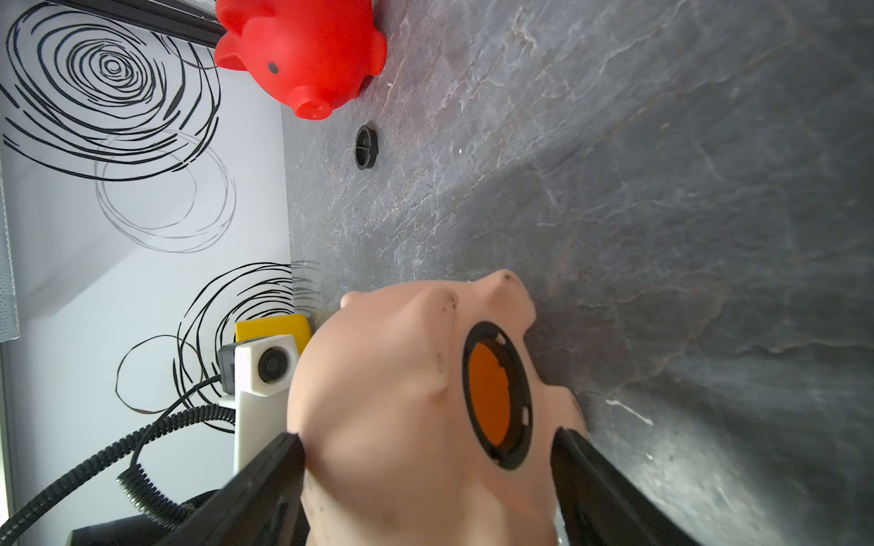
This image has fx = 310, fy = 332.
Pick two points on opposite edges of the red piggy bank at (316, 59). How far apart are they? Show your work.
Actual span ≈ 12.6 cm
Opposite edges: (215, 59), (385, 59)
Span in the image = 385 − 215 = 170 px
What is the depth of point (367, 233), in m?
0.29
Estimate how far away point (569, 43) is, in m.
0.12
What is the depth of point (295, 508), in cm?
7.7
